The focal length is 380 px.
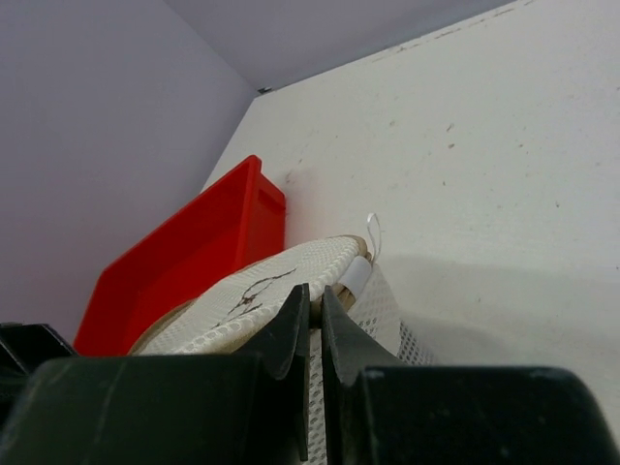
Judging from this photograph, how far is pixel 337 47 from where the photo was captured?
681 millimetres

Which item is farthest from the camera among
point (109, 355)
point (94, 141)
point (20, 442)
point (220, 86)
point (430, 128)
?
point (220, 86)

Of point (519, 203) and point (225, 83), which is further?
point (225, 83)

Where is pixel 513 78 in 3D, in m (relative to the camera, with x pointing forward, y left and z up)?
(0.381, -0.198, 0.161)

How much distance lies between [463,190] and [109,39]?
28.34 inches

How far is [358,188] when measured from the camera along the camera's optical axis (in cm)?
45.9

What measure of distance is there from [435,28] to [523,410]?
2.016 ft

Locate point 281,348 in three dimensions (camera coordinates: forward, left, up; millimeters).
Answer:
(84, 8, -24)

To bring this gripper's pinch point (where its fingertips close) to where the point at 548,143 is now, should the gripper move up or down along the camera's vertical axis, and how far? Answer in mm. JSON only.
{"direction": "up", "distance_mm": 98}

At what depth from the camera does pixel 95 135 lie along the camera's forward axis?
2.322 ft

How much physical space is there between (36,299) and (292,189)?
19.86 inches

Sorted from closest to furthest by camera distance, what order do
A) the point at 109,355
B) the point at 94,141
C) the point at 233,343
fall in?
the point at 233,343 → the point at 109,355 → the point at 94,141

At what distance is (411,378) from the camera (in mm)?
33

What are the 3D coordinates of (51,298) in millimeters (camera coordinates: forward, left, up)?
(680, 480, -109)

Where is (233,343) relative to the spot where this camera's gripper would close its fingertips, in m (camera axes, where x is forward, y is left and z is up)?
(0.011, 0.034, -0.026)

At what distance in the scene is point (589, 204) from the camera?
0.273 m

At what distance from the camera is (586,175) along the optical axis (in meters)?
0.285

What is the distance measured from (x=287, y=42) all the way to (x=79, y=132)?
420 mm

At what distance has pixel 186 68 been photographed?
0.810m

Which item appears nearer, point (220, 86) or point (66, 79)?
point (66, 79)

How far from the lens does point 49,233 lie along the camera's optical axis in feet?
2.202

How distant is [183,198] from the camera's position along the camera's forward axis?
2.706ft

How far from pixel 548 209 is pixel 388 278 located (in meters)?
0.145

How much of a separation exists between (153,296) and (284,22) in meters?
0.551

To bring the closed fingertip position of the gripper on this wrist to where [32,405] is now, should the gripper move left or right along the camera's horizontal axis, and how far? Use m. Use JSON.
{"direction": "left", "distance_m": 0.023}

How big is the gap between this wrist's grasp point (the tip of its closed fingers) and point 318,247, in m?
0.072

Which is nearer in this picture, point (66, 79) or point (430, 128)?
point (430, 128)
